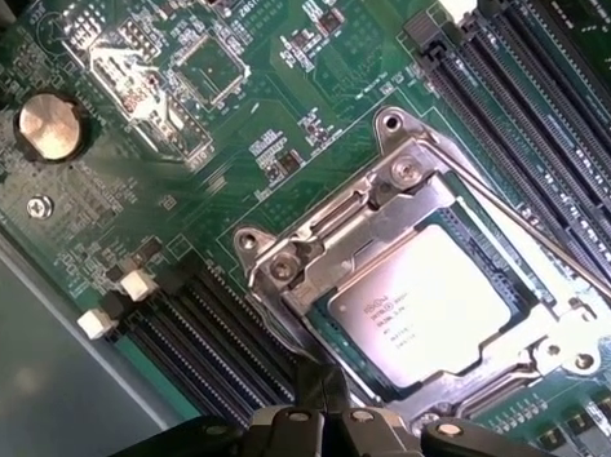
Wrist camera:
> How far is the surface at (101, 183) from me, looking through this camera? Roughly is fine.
approximately 6 in
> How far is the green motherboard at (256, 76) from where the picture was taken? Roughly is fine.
approximately 6 in
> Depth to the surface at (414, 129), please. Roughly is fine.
approximately 6 in
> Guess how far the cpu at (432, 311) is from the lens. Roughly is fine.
approximately 6 in
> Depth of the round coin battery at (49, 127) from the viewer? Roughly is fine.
approximately 6 in
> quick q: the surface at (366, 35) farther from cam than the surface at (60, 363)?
no
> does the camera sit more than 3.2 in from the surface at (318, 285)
yes
